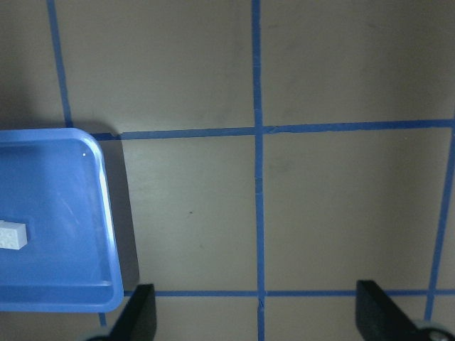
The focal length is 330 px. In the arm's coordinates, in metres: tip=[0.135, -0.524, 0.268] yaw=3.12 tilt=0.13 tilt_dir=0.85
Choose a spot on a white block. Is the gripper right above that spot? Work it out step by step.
White block: pixel (13, 232)
Going straight down, the gripper lands at: (256, 170)
Error right in the image ≈ -0.334 m
Error up in the image ≈ -0.082 m
Image right, in the arm's axes = (cos(yaw), sin(yaw)) = (cos(3.12), sin(3.12)) = (-1.000, 0.022)
Image up, in the arm's axes = (-sin(yaw), cos(yaw)) = (-0.022, -1.000)
Move = error right × image right + error up × image up = -0.334 × (-1.000, 0.022) + (-0.082) × (-0.022, -1.000) = (0.336, 0.075) m
Target = tip + move = (0.135, -0.524) + (0.336, 0.075) = (0.471, -0.449) m
Length of the move = √(0.336² + 0.075²) = 0.344 m
Lined up (within 0.02 m)? 0.344 ≥ 0.02, so no
